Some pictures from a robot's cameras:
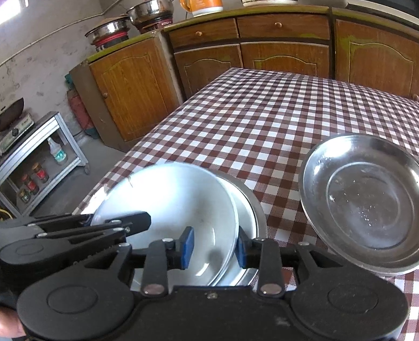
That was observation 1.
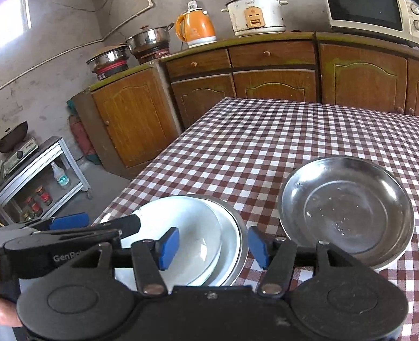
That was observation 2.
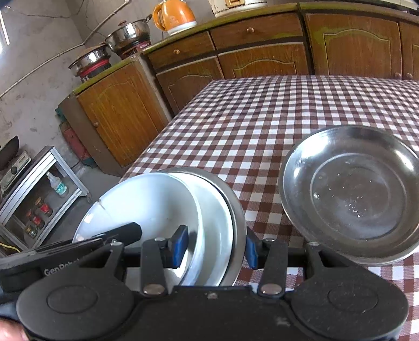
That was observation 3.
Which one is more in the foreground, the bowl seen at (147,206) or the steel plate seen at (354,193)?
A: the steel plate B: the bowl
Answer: B
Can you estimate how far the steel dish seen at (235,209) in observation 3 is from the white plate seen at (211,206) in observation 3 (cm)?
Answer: 1.6 cm
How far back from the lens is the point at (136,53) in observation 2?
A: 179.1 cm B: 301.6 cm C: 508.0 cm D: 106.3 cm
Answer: D
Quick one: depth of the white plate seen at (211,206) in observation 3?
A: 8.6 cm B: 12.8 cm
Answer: B
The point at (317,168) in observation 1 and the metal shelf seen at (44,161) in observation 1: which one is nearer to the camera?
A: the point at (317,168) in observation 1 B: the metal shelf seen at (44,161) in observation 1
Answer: A
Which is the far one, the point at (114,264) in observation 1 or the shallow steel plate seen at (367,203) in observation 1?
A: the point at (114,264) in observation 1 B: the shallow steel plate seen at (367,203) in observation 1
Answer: B
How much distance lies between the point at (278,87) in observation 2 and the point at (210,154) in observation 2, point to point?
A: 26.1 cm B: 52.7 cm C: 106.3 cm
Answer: B
